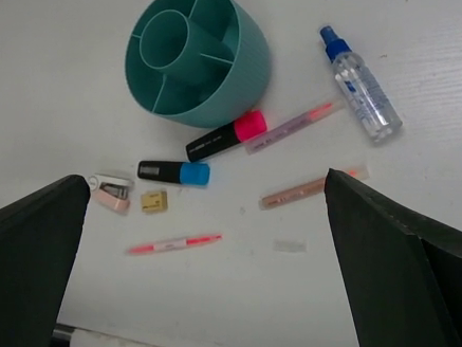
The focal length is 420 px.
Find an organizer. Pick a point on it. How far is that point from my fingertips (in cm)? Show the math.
Where the fingertips would meet: pixel (205, 182), depth ≈ 14.9 cm
Organizer: pixel (198, 54), depth ≈ 41.4 cm
Forward = object depth - fingertip depth = 41.4 - 14.9 = 26.5 cm
Right of the fingertips ≈ -1.6 cm
Down from the fingertips ≈ -9.3 cm
Distance = √(forward² + right² + down²) = √(26.5² + (-1.6)² + (-9.3)²) = 28.1 cm
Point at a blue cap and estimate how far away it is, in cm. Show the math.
Location: (195, 174)
Edge pixels: (180, 174), (208, 174)
Size in the image = 208 - 180 = 28 px
Actual size ≈ 3.5 cm
Distance from the camera = focal length · actual size / size in the image = 420 · 3.5 / 28 = 52.5 cm
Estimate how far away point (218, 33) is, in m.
0.47
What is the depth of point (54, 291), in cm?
12.0
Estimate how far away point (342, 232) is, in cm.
13.0
